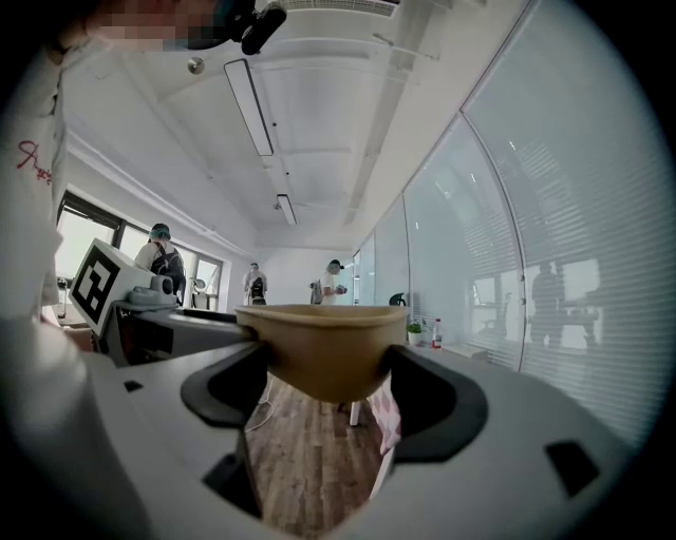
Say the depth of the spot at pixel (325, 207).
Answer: Close to 358.0 cm.
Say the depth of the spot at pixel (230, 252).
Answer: Close to 351.2 cm.
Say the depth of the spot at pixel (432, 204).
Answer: Close to 119.5 cm.
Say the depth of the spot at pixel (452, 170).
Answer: Close to 90.7 cm.
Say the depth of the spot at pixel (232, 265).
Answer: Close to 365.3 cm.
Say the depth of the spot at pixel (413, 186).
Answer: Close to 148.3 cm.
